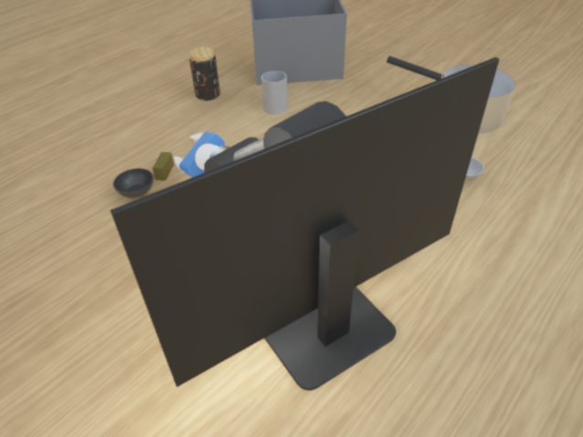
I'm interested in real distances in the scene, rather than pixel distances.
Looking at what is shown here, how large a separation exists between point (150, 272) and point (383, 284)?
56.9 centimetres

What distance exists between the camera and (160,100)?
1.595m

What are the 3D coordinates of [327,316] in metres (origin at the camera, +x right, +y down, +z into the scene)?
(0.061, 0.167, 0.823)

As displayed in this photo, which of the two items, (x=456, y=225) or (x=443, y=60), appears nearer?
(x=456, y=225)

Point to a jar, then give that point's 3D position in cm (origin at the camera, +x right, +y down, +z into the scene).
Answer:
[204, 74], at (-27.7, -45.8, 151.3)

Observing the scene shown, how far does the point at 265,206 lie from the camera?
0.615m

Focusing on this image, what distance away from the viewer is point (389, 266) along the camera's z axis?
2.965 feet

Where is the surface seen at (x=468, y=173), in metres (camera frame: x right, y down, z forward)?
(0.456, -0.116, 1.261)

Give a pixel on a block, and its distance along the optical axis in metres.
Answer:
(163, 166), 1.252 metres

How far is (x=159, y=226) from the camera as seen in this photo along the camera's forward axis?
1.752ft

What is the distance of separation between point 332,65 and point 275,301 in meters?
1.100

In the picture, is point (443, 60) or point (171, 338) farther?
point (443, 60)

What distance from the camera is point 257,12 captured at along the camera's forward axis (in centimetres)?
167.4

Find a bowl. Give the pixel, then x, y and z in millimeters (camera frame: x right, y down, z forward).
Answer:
[133, 183], at (-420, -93, 1258)

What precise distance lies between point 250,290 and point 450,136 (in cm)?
39.5

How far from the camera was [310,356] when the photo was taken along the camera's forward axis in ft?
2.861

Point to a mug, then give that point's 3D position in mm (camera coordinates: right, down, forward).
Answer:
[274, 92], at (-52, -382, 1455)

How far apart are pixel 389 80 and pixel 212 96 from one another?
23.66 inches

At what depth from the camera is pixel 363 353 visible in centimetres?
87.5

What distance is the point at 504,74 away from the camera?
1426 mm

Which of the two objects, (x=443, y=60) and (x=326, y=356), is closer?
(x=326, y=356)
